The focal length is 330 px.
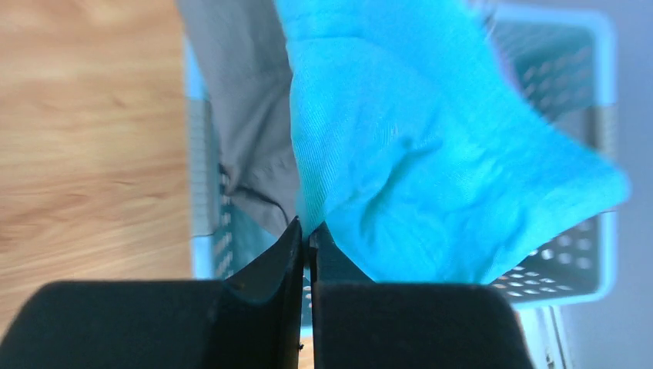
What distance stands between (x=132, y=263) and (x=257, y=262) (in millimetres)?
221

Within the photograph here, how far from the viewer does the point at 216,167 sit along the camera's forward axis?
20.4cm

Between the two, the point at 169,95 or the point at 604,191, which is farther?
the point at 169,95

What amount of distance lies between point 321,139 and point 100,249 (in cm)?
21.8

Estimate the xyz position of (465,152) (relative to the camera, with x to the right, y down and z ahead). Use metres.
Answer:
(0.093, -0.020, 0.216)

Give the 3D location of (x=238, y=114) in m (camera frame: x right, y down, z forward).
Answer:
(-0.050, -0.040, 0.194)

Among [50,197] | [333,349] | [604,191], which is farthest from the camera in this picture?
[50,197]

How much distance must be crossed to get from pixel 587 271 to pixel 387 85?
21.9cm

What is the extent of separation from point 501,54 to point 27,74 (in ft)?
1.250

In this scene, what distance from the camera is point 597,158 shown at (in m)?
0.215

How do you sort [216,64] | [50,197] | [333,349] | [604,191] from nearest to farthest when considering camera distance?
[333,349] → [216,64] → [604,191] → [50,197]

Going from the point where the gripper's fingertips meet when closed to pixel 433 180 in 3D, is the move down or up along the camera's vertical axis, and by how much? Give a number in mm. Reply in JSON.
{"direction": "up", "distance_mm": 21}

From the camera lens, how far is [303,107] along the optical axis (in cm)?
15.3

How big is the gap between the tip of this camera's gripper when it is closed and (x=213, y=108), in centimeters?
9.4

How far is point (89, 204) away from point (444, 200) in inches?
10.45

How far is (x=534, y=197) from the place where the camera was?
20.9 centimetres

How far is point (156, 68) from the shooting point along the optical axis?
26.6 cm

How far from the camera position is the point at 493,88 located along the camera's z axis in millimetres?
223

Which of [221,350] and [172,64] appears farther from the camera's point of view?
[172,64]

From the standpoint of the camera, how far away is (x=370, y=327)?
31mm

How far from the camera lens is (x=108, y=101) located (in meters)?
0.259

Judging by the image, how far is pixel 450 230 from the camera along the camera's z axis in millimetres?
214

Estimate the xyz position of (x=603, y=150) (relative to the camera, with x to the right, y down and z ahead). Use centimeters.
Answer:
(20.9, -2.4, 24.4)

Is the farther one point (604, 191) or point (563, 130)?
point (563, 130)

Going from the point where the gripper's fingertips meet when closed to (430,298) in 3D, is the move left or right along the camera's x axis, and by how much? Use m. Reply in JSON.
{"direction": "right", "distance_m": 0.017}

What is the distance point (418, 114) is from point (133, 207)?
8.94 inches

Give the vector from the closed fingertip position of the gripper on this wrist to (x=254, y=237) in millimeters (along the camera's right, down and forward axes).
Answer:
(-51, 26, 125)
